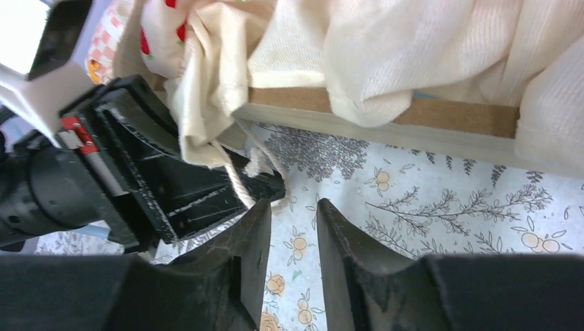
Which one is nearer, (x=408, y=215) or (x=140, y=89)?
(x=140, y=89)

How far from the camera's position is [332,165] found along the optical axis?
0.274 metres

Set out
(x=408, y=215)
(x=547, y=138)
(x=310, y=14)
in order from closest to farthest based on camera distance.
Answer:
(x=547, y=138), (x=310, y=14), (x=408, y=215)

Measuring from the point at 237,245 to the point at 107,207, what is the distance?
11.4 cm

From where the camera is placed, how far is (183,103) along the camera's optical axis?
17.8 cm

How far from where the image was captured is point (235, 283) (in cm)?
6.6

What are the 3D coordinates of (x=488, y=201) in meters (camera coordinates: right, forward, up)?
(0.136, 0.207, -0.023)

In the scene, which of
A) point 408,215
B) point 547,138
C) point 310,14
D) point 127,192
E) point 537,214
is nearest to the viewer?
point 547,138

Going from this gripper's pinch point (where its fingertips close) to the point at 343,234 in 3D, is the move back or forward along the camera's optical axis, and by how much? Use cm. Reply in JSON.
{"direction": "back", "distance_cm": 5.4}

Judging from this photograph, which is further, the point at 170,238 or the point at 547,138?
the point at 170,238

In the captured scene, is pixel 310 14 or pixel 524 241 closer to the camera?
pixel 310 14

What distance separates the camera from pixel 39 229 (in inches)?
6.99

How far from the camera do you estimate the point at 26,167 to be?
6.54 inches

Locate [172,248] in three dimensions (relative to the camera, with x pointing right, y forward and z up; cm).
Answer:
(-14.5, 35.2, -9.5)

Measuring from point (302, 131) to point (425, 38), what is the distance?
208 mm

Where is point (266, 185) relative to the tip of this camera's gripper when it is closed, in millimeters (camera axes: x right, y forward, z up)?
(-18, 57, 7)

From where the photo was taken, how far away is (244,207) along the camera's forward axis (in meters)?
0.209

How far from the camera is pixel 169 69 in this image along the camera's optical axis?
192 mm

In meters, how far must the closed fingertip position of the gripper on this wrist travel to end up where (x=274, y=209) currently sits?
0.148

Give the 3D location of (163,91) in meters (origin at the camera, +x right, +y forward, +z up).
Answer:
(-0.101, 0.228, 0.060)

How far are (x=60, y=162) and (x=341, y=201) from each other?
0.198m

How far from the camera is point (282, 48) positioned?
0.149 meters

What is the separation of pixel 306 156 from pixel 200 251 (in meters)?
0.214

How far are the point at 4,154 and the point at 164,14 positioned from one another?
0.125 meters

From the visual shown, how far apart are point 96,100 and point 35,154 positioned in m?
0.059

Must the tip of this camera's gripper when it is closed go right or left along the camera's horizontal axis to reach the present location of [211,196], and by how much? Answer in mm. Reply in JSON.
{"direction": "left", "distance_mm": 55}

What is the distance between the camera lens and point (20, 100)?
128 mm
